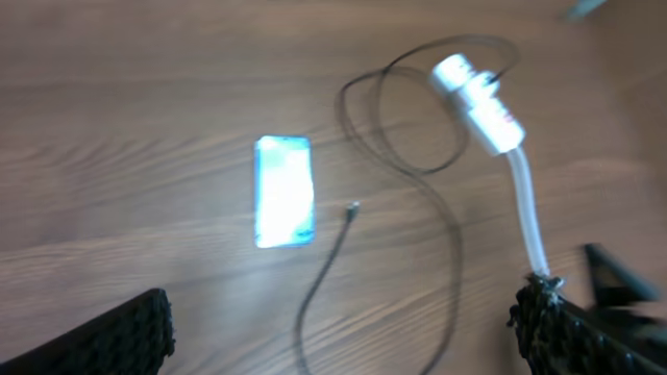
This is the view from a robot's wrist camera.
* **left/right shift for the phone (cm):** left by 7.3
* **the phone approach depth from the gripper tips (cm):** 37.8
